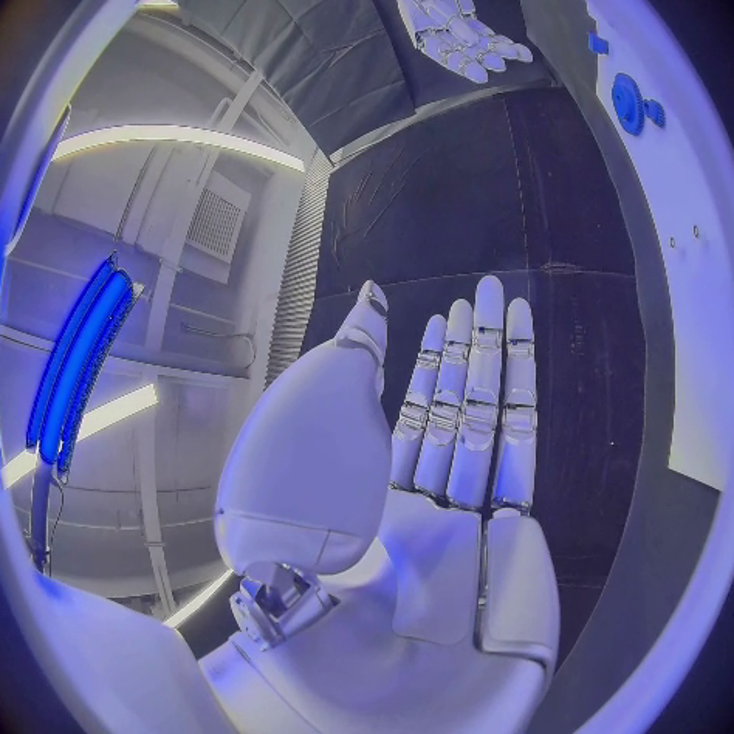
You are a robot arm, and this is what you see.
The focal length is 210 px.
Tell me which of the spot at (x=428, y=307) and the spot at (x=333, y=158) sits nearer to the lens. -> The spot at (x=428, y=307).
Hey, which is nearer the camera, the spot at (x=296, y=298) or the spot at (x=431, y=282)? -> The spot at (x=431, y=282).
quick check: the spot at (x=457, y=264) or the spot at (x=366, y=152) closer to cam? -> The spot at (x=457, y=264).
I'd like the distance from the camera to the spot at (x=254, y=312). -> 187.2 centimetres.
